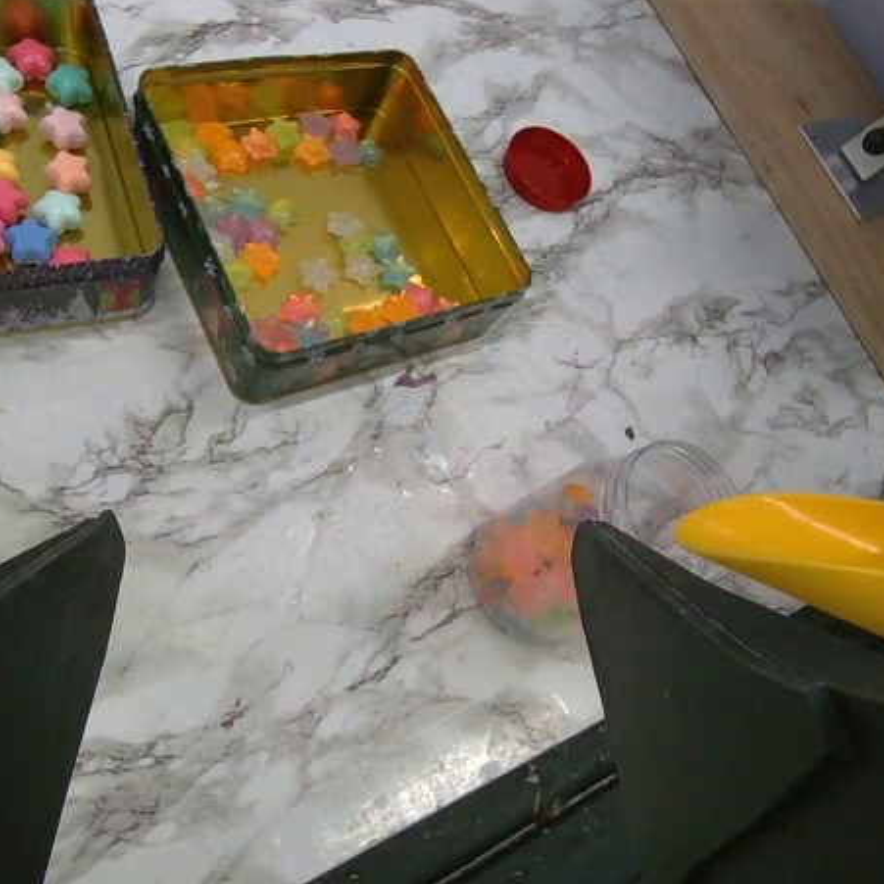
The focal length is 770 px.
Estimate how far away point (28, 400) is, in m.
0.357
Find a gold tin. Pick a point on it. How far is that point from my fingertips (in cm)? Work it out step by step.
Where the fingertips would meet: at (345, 538), depth ≈ 14.9 cm
Gold tin: at (428, 196), depth ≈ 47.6 cm
Ahead = object depth − fingertip depth = 47.6 − 14.9 = 32.7 cm
Right of the fingertips ≈ 3.6 cm
Down from the fingertips ≈ -17.0 cm
Total distance = √(ahead² + right² + down²) = √(32.7² + 3.6² + (-17.0)²) = 37.0 cm
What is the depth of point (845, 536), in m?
0.280
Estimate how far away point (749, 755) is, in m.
0.080
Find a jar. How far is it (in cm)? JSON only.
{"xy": [638, 494], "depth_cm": 30.3}
